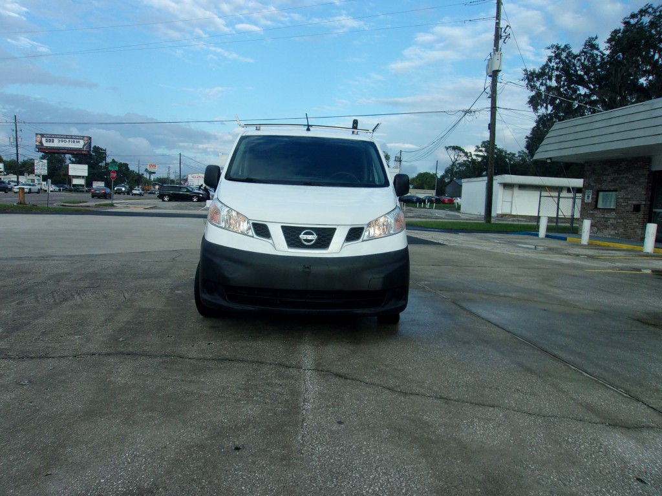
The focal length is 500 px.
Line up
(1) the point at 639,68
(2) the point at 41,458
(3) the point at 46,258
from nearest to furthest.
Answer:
(2) the point at 41,458, (3) the point at 46,258, (1) the point at 639,68

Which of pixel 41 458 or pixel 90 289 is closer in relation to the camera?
pixel 41 458

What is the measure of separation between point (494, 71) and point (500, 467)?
26431 mm

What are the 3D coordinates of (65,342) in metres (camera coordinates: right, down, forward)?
(-2.31, 0.82, 4.36)

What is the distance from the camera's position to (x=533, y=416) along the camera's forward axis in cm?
320

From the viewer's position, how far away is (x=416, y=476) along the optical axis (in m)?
2.47

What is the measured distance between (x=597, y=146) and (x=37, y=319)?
18088 mm

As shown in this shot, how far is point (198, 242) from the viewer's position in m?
13.1

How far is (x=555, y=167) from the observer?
54.8 metres

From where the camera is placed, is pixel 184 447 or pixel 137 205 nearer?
pixel 184 447

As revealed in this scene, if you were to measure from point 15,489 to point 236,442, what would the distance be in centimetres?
103

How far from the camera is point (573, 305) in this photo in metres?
6.74

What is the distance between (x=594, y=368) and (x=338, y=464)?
2703 millimetres

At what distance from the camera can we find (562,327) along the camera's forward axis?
5516 mm

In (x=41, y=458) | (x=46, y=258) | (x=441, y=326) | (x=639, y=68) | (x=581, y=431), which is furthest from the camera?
(x=639, y=68)

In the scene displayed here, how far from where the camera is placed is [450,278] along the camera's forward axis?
340 inches

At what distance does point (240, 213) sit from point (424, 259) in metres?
7.33

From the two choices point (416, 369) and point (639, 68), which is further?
point (639, 68)

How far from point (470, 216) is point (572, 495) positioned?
140ft

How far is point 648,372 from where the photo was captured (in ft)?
13.6

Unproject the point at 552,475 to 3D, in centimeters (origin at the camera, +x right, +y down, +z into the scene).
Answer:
(113, 116, 255)

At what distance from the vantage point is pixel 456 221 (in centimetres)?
3316

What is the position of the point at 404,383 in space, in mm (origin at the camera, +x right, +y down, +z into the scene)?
(536, 989, 3660)
